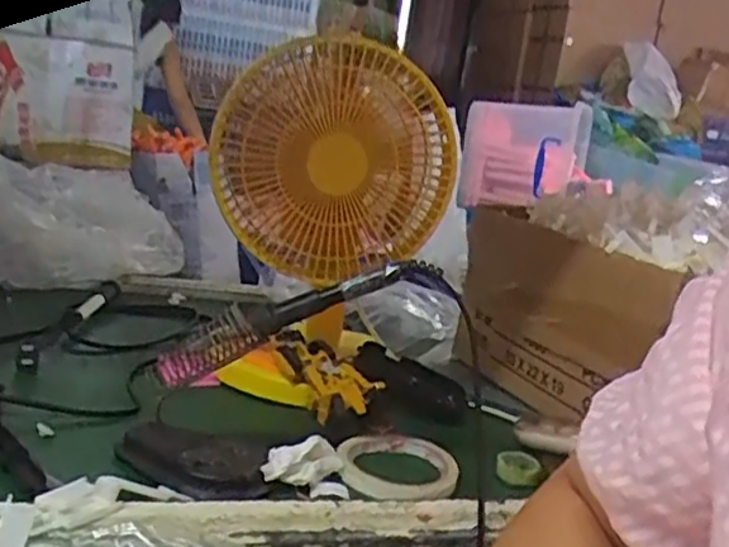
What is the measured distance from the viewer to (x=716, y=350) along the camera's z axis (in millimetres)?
289

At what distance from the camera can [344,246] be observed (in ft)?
2.332

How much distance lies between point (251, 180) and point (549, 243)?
11.50 inches

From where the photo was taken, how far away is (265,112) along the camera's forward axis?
26.85 inches

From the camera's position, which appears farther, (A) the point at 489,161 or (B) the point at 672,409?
(A) the point at 489,161

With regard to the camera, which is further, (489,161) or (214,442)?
(489,161)

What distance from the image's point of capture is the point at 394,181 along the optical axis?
0.739 meters

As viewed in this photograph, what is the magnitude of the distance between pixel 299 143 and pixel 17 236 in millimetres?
403

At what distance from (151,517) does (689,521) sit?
12.71 inches

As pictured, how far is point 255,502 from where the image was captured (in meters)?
0.519

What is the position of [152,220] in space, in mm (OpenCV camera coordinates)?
(-306, -76, 1121)

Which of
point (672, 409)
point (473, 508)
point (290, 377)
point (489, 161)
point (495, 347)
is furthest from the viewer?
point (489, 161)

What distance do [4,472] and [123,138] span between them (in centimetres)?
171.4

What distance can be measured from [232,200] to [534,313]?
0.316 metres

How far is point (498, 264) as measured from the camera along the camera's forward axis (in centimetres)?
83.2

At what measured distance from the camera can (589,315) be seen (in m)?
0.707

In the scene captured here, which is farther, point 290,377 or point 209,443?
point 290,377

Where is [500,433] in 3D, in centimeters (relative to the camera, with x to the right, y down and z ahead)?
(12.2, 14.4, 69.9)

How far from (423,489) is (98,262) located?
0.533 meters

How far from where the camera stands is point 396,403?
0.719m

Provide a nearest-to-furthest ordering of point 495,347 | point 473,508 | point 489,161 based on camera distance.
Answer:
point 473,508 < point 495,347 < point 489,161

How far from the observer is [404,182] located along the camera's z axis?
29.77 inches

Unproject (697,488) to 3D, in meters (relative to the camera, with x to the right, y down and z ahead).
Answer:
(0.118, 0.076, 0.275)
